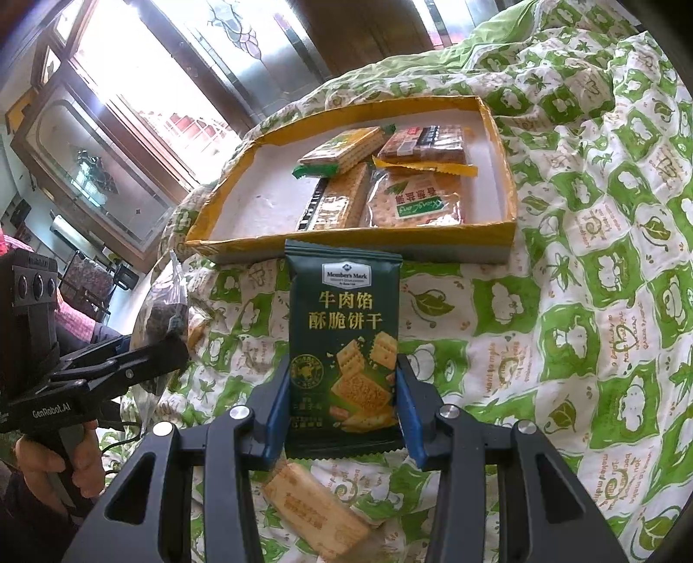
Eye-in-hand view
- The dark green biscuit packet at pixel x=344, y=347: less than 5 cm from camera? Write 1 for yes and 0 for no.
= 0
- The spot at x=339, y=425: less than 20 cm from camera? Write 1 for yes and 0 for no.
= 1
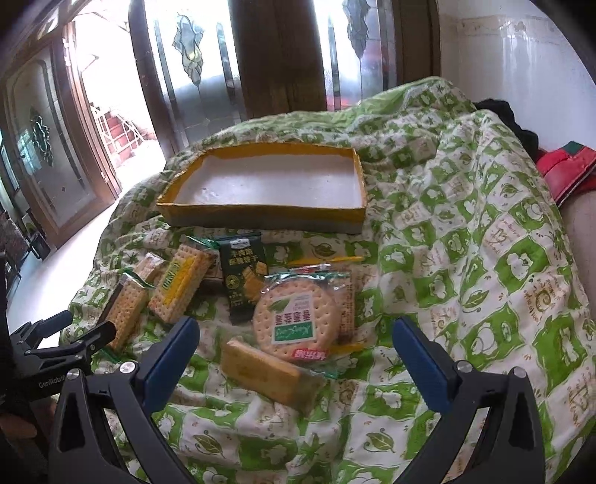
- The quilt at pixel x=484, y=242: less than 7 cm from camera? Write 1 for yes and 0 for no.
= 0
- The empty yellow-rimmed box at pixel x=268, y=185: less than 20 cm from camera? Write 1 for yes and 0 for no.
= 0
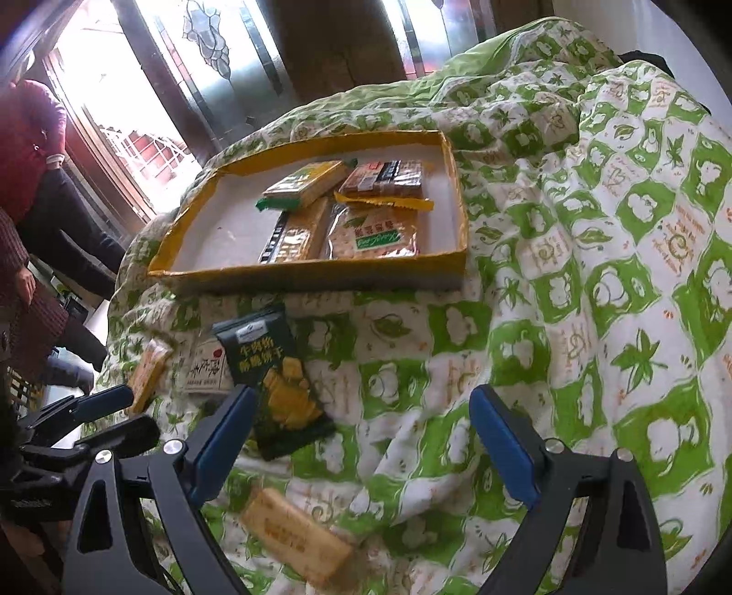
- The spot at x=413, y=508: less than 5 cm from camera? Write 1 for yes and 0 for no.
= 0
- The quilt at pixel x=595, y=275: less than 8 cm from camera? Write 1 for yes and 0 for no.
= 0
